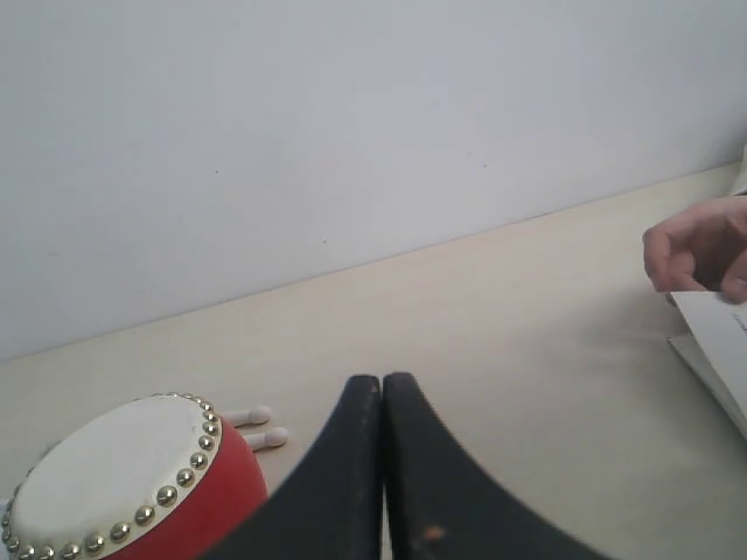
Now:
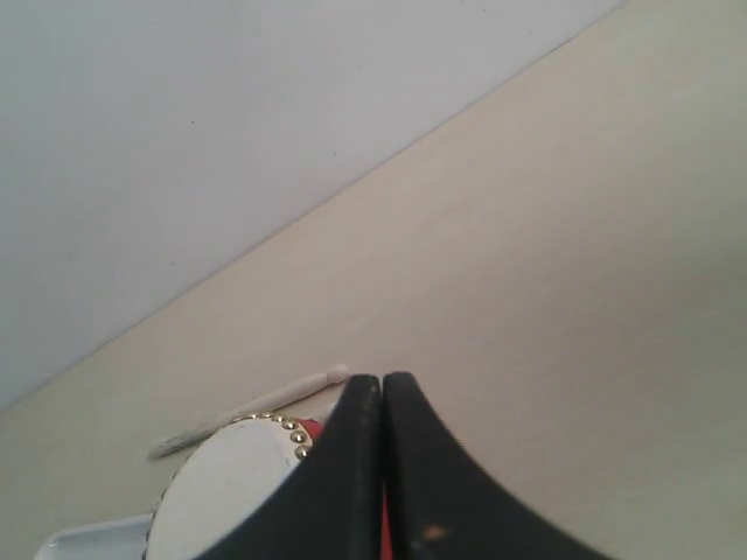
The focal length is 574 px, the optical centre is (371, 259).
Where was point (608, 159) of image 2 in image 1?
[546, 304]
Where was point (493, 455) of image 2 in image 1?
hidden
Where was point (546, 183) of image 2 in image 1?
[490, 310]
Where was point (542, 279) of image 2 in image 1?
[463, 379]
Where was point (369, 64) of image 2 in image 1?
[373, 176]
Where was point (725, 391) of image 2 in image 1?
[590, 496]
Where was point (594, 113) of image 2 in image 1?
[544, 270]
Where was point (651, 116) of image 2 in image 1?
[589, 282]
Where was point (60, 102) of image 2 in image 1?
[107, 111]
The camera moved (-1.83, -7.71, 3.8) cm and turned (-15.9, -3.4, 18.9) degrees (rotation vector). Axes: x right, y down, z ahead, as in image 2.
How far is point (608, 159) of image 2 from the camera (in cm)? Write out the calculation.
Match in image 1: (546, 304)
Lens distortion: small
Without the rotation = (546, 304) rotated by (15.9, 3.4, -18.9) degrees = (568, 76)
Shift in y = 76 - 159 = -83 px
Pixels from centre = 76 - 259 = -183 px
Depth = (focal length * move down - pixels from centre * move ahead) / shift = (574 * (-7.71) - (-183) * 3.8) / (-83) = (-4425.54 - (-695.4)) / (-83) = -3730.14 / (-83) = 44.9 cm
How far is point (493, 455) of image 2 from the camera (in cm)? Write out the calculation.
Match in image 1: hidden, so can't triangulate
Depth ~ 35.0 cm
